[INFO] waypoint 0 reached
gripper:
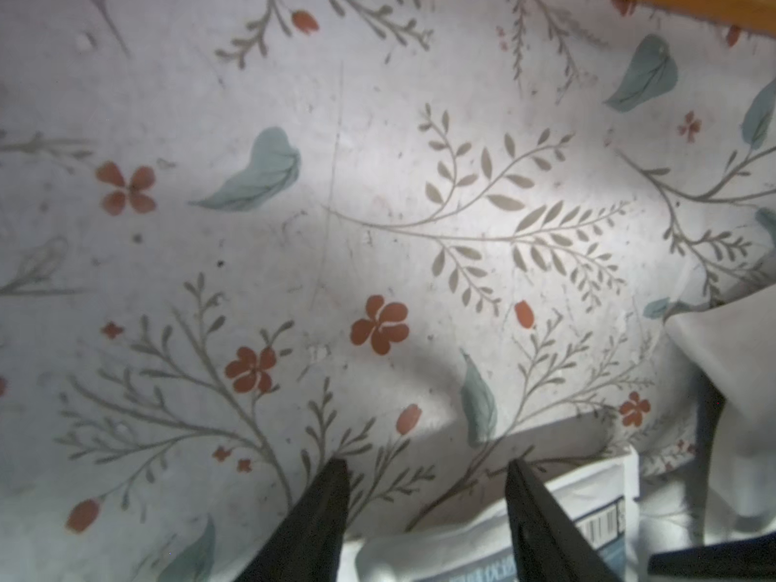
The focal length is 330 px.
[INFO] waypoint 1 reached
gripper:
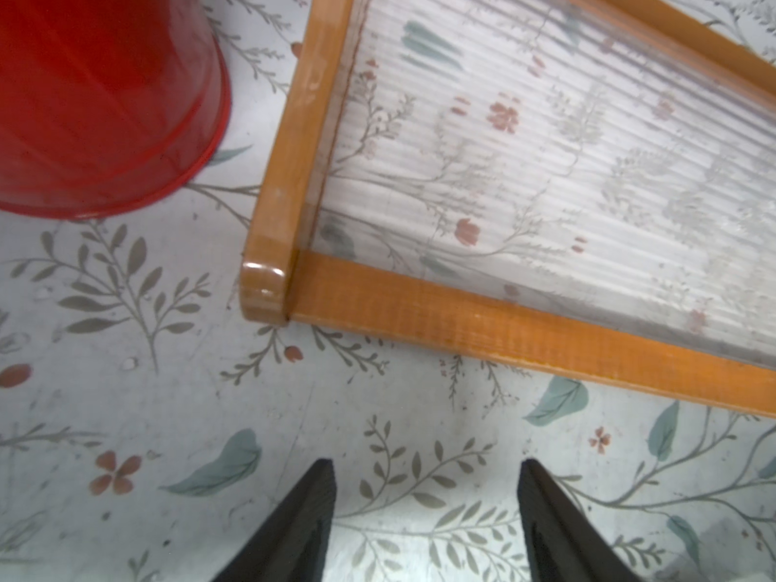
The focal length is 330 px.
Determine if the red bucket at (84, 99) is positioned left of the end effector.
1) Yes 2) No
1) Yes
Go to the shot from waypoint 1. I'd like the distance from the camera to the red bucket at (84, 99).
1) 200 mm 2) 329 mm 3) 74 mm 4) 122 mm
3) 74 mm
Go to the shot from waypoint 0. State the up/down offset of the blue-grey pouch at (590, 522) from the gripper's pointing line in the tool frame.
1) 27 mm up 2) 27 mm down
2) 27 mm down
